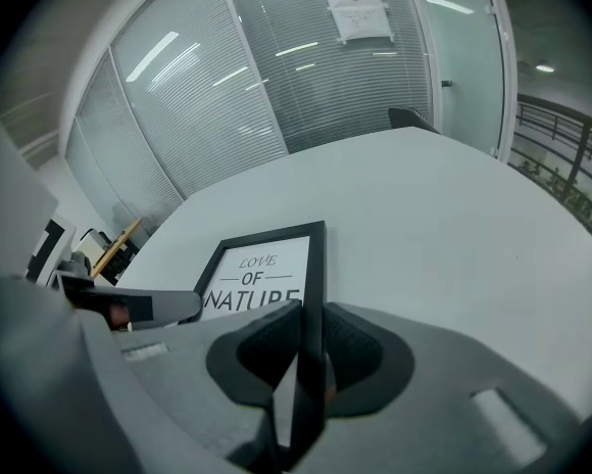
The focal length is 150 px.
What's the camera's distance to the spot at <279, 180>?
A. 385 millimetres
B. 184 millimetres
A
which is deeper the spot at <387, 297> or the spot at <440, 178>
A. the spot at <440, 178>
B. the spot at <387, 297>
A
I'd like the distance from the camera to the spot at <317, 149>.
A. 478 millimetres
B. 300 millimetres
A
